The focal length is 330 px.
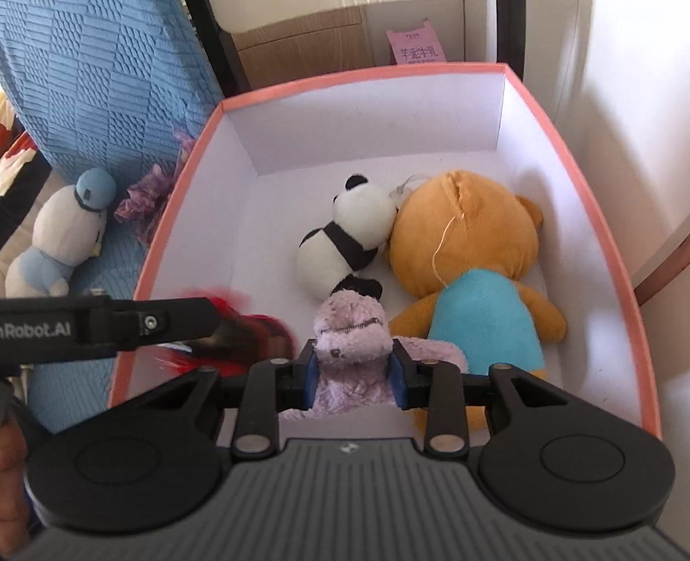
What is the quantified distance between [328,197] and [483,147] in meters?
0.192

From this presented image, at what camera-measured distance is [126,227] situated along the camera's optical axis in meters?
0.420

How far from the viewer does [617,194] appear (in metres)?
0.247

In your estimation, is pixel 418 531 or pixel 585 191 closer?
pixel 418 531

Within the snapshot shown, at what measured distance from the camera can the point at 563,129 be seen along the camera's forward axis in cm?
37.4

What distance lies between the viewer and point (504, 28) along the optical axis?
0.784ft

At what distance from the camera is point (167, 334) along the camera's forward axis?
0.390ft

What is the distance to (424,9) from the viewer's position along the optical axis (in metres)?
0.759

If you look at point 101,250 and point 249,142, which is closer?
point 249,142

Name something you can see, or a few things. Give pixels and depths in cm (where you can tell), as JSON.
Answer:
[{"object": "turquoise shirt", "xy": [485, 320], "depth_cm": 17.8}, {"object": "lilac plush", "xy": [350, 346], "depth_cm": 11.8}, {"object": "panda plush", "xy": [346, 242], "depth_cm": 25.1}, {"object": "pink carton", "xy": [417, 45], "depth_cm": 79.5}, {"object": "pink box", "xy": [167, 242], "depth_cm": 21.9}, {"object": "gold bell", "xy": [252, 331]}]

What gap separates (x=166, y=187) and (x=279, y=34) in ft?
1.572

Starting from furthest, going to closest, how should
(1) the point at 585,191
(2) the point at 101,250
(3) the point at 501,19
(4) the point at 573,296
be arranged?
(2) the point at 101,250
(3) the point at 501,19
(4) the point at 573,296
(1) the point at 585,191

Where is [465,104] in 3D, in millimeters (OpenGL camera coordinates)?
(125, 182, -288)

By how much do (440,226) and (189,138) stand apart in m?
0.304

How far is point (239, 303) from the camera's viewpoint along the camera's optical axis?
1.011ft

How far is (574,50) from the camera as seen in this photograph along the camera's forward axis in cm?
28.2

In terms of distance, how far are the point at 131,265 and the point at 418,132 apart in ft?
1.314

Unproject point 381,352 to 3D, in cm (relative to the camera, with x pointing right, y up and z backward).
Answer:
(1.4, -2.7, -11.8)
